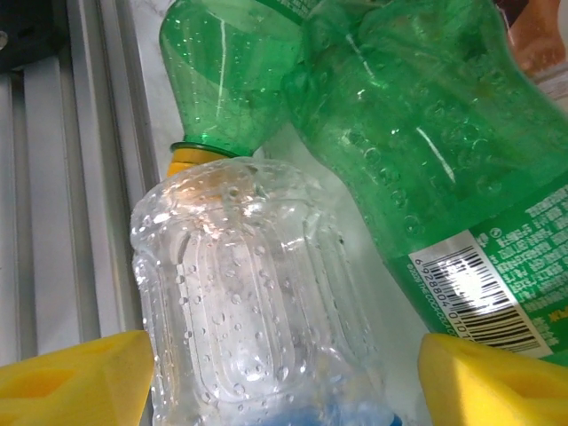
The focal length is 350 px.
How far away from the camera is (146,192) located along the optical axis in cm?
16.2

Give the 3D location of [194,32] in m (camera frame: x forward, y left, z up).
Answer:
(0.112, 0.029, 0.059)

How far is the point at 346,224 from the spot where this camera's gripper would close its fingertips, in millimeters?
61

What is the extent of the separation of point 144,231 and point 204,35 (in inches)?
2.56

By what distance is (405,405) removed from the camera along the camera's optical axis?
0.119m

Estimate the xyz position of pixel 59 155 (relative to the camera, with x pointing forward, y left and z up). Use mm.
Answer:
(174, 112, 30)

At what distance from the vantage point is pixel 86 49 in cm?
18.8

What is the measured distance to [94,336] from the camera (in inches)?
5.70

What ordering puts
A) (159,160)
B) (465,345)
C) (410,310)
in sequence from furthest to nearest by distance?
(159,160) → (410,310) → (465,345)

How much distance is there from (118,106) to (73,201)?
0.053 meters

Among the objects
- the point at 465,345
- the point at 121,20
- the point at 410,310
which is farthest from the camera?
the point at 121,20

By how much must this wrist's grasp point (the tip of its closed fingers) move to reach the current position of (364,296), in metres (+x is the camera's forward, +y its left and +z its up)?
(0.037, -0.029, 0.006)

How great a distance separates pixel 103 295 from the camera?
149 millimetres

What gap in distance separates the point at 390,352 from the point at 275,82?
0.334 ft

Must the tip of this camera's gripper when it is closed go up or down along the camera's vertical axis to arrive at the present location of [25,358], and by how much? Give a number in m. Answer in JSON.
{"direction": "down", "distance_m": 0.025}

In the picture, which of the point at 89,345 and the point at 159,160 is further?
the point at 159,160

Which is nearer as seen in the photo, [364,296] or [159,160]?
[364,296]

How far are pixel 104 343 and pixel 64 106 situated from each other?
0.152m

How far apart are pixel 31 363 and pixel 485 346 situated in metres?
0.100

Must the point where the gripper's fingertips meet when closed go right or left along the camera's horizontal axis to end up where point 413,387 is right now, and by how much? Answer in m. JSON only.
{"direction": "right", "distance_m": 0.044}

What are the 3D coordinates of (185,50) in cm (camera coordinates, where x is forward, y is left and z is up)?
(11.5, 3.3, 5.5)

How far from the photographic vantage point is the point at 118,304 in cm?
14.7

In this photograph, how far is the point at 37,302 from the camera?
6.05 inches

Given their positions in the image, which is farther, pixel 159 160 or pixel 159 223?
pixel 159 160

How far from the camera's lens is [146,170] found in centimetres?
16.4

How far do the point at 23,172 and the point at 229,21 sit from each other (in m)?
0.139

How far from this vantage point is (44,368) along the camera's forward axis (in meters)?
0.071
